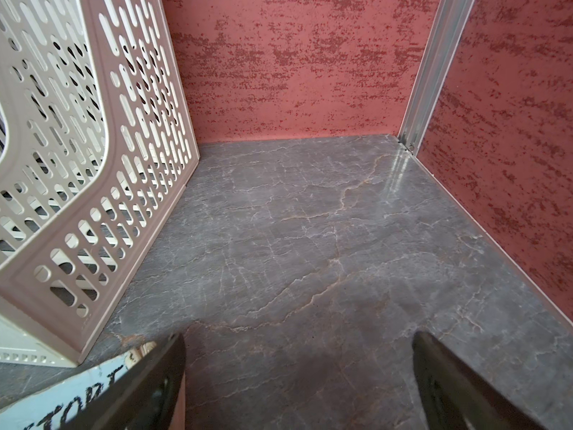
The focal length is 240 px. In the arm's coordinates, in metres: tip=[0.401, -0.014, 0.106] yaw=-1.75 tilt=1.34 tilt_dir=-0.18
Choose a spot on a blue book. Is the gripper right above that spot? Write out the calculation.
Blue book: pixel (78, 395)
Going straight down, the gripper lands at: (295, 414)
Error right in the picture ≈ -0.120 m
Error up in the picture ≈ -0.001 m
Picture right, in the arm's axes = (cos(yaw), sin(yaw)) = (cos(-1.75), sin(-1.75)) = (-0.178, -0.984)
Picture up, in the arm's axes = (-sin(yaw), cos(yaw)) = (0.984, -0.178)
Move = error right × picture right + error up × picture up = -0.120 × (-0.178, -0.984) + (-0.001) × (0.984, -0.178) = (0.020, 0.118) m
New position = tip + move = (0.401, -0.014) + (0.020, 0.118) = (0.421, 0.104) m
Distance to move = √(0.020² + 0.118²) = 0.120 m
Lined up (within 0.02 m)? 0.120 ≥ 0.02, so no
